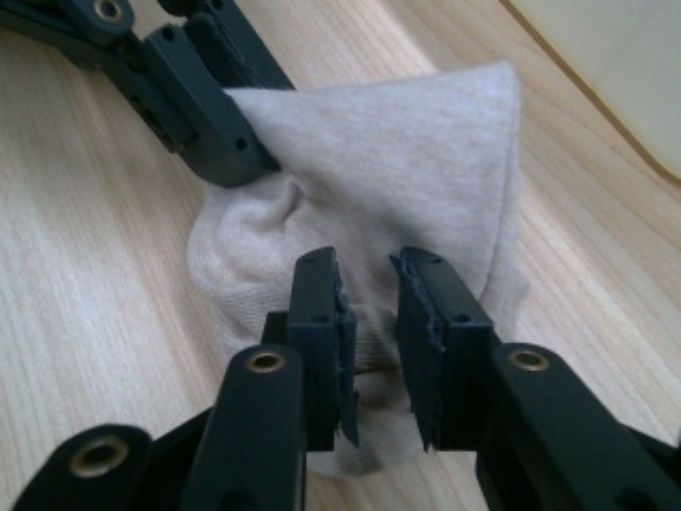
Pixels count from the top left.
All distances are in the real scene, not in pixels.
> How far would I have to move to get from the point at (x=399, y=477) to the point at (x=379, y=303) in a straight line? Answer in a sentence.
My estimate is 0.038 m.
> Estimate how far the point at (x=162, y=135) lies from the point at (x=28, y=463) in the physical scene. Tell me briefly.
Around 0.083 m, point to point.
> Give me the depth of the point at (x=28, y=463). Answer in a sentence.
That's 0.105 m.
> Camera-to-point at (x=213, y=64) range? Tell me briefly.
Around 0.114 m.
